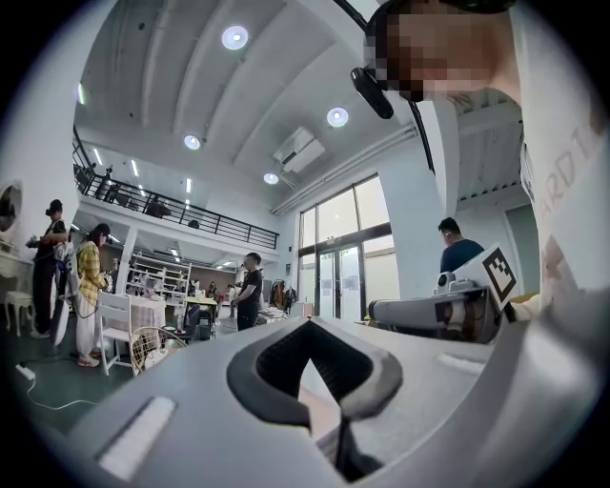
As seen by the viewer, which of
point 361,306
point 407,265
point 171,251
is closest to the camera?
point 407,265

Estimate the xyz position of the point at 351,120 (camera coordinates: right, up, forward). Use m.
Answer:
(1.294, 3.520, 3.210)

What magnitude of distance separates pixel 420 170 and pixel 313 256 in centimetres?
389.8

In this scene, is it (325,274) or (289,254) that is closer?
(325,274)

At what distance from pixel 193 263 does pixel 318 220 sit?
645.7 centimetres

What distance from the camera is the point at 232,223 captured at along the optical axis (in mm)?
4881

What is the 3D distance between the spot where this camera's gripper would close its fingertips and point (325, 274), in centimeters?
429.7

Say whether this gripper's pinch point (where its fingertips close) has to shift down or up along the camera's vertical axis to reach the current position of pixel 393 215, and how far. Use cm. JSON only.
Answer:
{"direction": "up", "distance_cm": 69.9}

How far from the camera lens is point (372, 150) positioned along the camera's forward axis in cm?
321.4

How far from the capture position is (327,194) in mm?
4748

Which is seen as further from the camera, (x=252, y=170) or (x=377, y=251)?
(x=252, y=170)

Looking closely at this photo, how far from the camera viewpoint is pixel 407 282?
240.8 cm

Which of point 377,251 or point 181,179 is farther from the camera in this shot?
point 181,179

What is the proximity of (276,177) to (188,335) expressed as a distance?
4.714 m

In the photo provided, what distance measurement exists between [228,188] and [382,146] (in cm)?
529.2

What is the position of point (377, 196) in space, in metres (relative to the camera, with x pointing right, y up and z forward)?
(1.945, 1.292, 3.516)

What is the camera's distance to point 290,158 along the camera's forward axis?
3564mm

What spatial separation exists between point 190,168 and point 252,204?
2754 millimetres

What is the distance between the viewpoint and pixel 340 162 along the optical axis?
4021 mm

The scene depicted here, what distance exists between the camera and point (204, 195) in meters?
5.479

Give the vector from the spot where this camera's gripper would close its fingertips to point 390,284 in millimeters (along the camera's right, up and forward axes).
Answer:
(1896, -840, 2785)

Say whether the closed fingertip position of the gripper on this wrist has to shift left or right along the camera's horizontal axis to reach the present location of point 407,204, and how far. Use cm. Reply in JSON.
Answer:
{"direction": "right", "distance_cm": 219.1}

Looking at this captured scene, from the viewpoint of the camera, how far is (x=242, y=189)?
5.240 m

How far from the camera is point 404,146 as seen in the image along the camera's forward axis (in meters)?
2.818

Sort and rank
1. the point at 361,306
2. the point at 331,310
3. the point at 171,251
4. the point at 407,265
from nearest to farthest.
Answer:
the point at 407,265
the point at 361,306
the point at 331,310
the point at 171,251

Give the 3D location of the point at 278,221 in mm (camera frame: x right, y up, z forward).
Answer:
(-1173, 1025, 6216)

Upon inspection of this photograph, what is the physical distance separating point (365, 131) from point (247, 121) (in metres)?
3.605
